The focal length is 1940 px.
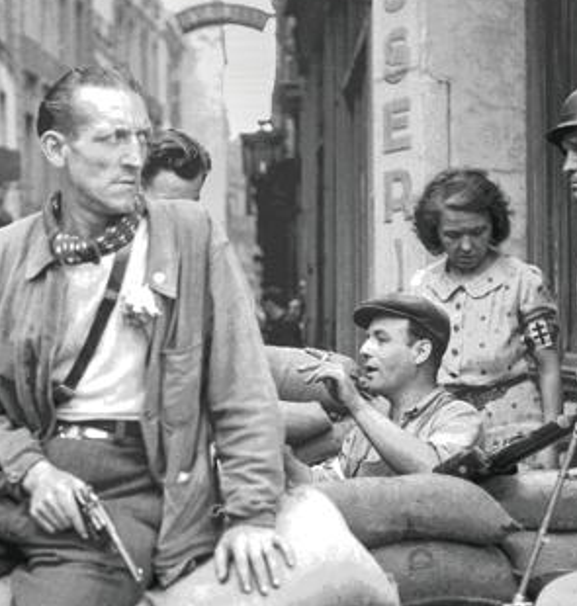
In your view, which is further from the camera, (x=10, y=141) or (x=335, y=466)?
(x=10, y=141)

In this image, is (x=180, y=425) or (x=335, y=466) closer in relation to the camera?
(x=180, y=425)

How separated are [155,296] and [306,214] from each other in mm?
22831

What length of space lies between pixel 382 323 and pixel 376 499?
0.68 meters

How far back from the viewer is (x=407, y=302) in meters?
5.06

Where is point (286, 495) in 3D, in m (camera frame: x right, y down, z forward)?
(0.00, 0.42, 4.20)

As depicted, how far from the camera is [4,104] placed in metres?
34.0

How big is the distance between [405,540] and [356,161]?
41.3ft

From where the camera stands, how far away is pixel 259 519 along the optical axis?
396 centimetres

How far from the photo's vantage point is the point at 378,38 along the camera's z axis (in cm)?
1043

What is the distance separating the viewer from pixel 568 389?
6870 millimetres

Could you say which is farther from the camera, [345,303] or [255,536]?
[345,303]

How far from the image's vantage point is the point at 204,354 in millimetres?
4055

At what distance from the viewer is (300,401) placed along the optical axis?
4.89m

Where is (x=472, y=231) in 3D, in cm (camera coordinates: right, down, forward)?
(58, -22, 622)

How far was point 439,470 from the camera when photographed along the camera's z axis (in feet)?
15.5

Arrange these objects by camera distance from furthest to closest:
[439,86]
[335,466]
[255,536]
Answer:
[439,86], [335,466], [255,536]

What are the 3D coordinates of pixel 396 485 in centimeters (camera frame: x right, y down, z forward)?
(25, 43, 453)

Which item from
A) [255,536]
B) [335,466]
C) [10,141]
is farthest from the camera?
[10,141]

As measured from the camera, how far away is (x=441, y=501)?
178 inches

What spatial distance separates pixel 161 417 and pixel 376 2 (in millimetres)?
6897

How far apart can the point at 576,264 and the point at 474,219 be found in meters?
3.09

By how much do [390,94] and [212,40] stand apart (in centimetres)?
1617
